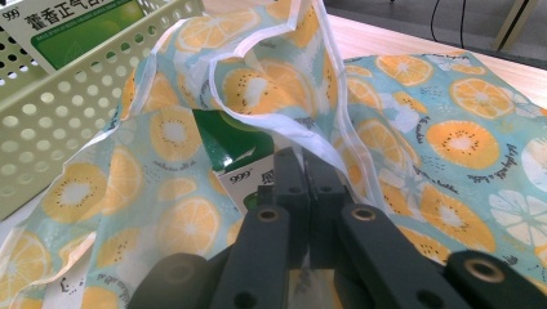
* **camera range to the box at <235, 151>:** 13.1 cm
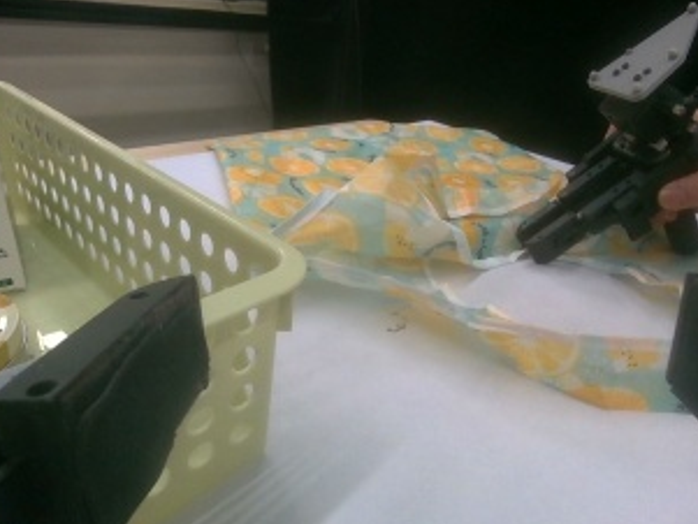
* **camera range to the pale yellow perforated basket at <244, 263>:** 17.3 cm
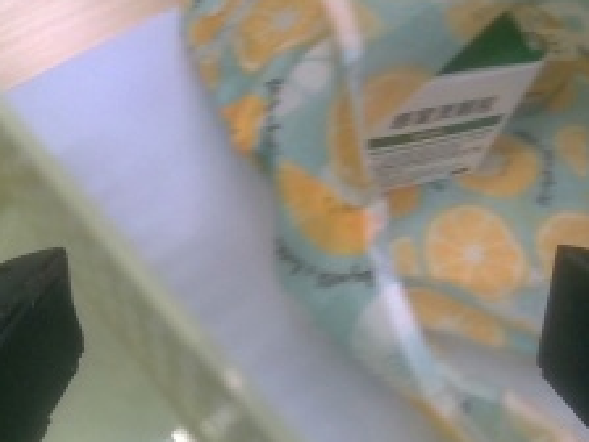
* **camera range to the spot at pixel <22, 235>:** 24.0 cm
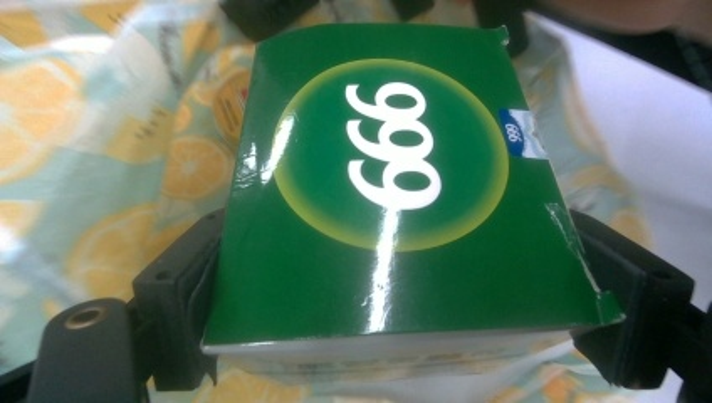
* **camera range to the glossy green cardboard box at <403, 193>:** 7.2 cm
